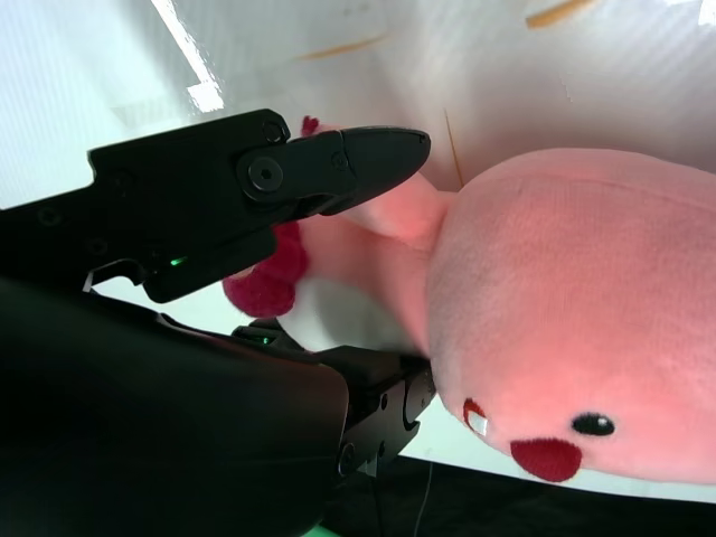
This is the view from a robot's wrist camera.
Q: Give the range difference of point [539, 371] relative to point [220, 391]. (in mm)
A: 41
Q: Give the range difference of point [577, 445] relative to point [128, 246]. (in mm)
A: 32
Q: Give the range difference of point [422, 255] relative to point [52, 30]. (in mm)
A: -55
